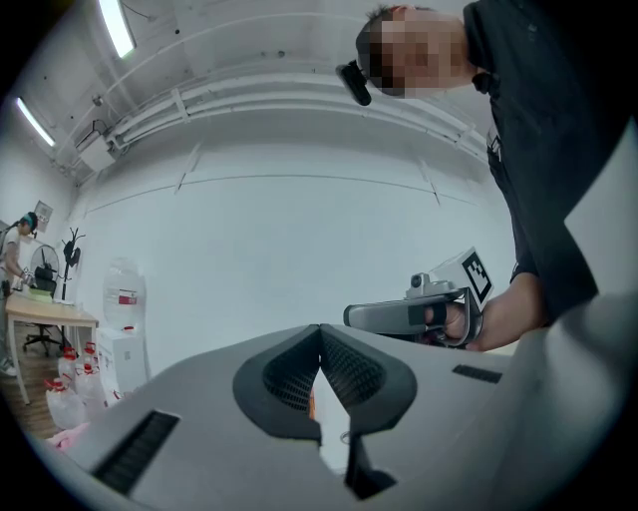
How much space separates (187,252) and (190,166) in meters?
0.96

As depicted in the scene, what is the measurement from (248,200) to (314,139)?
94.4 centimetres

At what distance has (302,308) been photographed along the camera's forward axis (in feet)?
2.79

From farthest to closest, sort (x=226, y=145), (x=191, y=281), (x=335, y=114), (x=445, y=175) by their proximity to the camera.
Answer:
1. (x=335, y=114)
2. (x=445, y=175)
3. (x=226, y=145)
4. (x=191, y=281)

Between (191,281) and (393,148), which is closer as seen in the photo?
(191,281)

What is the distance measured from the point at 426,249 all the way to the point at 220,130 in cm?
248.7

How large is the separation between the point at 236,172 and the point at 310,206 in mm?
728

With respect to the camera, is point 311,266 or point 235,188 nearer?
point 311,266

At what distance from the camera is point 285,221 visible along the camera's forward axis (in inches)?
39.59

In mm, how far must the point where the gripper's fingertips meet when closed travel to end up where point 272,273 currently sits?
842

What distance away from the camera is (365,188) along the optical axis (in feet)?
3.79

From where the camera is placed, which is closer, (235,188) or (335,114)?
(235,188)

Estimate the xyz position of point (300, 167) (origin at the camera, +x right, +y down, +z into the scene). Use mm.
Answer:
(-151, -728, 1160)

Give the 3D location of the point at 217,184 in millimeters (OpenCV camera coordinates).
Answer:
(-840, -580, 1054)

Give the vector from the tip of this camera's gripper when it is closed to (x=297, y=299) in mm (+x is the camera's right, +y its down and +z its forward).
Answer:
(-132, 222, 754)

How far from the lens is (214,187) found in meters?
1.04

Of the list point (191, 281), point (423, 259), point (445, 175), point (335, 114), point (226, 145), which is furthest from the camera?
point (335, 114)

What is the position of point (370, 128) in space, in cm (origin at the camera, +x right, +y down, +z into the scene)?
(62.7, -151.9, 145.7)

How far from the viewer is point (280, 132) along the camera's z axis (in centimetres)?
131.8

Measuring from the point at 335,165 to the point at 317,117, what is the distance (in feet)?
3.06

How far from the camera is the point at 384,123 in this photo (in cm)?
152.6

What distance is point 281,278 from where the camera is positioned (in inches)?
35.14

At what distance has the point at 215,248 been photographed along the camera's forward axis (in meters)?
0.91

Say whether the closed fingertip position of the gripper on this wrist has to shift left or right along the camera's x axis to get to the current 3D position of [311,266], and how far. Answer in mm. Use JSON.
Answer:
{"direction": "left", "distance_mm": 52}

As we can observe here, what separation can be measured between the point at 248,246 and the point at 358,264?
2.389ft

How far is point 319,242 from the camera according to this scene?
98.2 cm

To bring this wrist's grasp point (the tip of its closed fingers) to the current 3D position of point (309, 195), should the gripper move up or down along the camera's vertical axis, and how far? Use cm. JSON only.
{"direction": "up", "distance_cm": 49.2}
